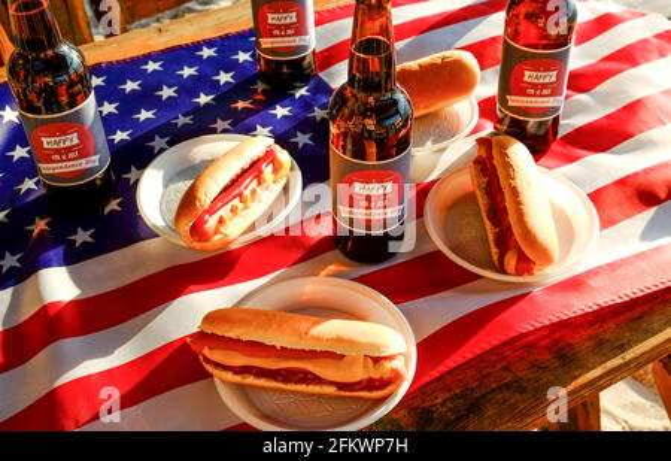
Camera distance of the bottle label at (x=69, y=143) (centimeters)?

93.8cm

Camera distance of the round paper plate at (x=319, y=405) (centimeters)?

83.8cm

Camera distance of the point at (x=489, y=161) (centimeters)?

97.3cm

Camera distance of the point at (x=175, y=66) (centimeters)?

115.8cm

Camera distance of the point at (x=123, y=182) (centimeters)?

102.6cm

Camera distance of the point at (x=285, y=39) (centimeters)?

108.0cm

